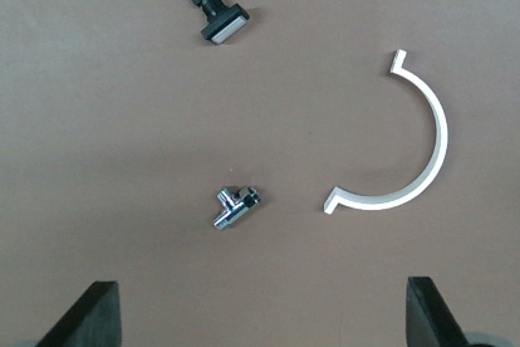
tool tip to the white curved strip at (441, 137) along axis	0.36 m.
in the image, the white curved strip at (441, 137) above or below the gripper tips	Above.
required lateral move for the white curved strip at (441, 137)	Right.
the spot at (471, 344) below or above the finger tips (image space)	Below.
